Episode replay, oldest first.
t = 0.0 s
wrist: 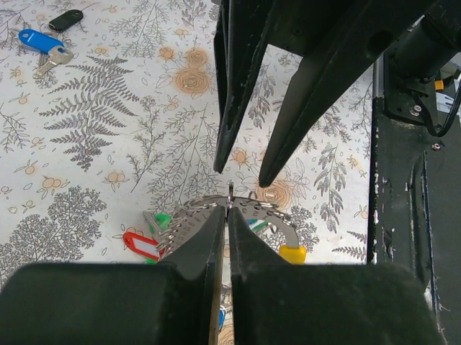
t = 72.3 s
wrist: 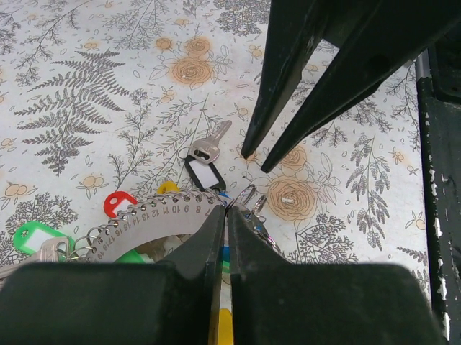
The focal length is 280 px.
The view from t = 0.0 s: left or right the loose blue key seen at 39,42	left
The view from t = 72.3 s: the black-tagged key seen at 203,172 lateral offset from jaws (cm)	left by 2
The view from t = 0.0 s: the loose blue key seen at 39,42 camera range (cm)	33
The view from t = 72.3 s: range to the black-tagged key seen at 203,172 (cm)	23
